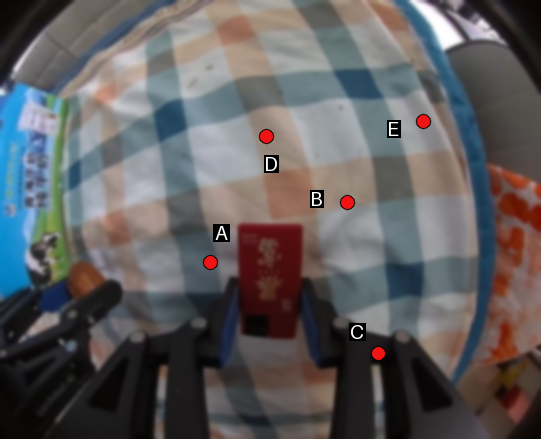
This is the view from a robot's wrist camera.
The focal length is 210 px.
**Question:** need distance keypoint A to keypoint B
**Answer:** Roughly 98 mm

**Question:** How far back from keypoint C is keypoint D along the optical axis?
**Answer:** Roughly 60 mm

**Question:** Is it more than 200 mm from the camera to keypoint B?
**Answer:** No

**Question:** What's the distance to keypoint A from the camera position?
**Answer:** Roughly 136 mm

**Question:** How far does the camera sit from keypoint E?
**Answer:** Roughly 101 mm

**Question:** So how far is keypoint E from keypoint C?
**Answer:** Roughly 146 mm

